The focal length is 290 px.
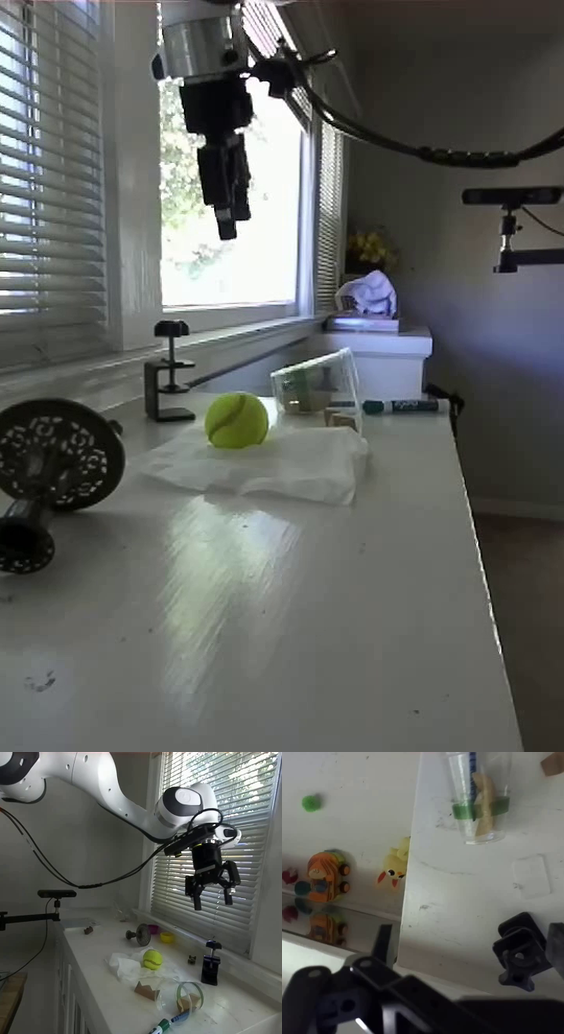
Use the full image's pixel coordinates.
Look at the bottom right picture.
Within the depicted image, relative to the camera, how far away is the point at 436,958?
0.429 meters

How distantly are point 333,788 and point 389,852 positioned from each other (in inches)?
7.79

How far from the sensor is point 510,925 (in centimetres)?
37.1

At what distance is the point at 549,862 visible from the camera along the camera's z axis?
1.154ft

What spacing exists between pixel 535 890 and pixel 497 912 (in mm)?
55

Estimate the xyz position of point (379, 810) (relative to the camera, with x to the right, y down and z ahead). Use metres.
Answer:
(-0.097, -0.182, 0.631)

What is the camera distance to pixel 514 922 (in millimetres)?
368

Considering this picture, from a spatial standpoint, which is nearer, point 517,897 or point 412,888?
point 517,897

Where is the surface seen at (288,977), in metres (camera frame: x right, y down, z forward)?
(-0.206, 0.129, 0.435)

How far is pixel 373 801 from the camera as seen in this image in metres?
0.631

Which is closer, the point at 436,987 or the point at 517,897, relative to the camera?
the point at 517,897

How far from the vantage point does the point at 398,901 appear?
2.171ft

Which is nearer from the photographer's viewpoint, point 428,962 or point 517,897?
point 517,897

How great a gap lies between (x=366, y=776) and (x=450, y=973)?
0.451 metres

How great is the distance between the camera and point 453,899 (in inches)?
15.79

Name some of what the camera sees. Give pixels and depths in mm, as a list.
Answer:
- blue marker (473, 775): 346 mm

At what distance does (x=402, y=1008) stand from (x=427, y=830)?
0.329 meters

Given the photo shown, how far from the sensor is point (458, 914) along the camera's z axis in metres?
0.404
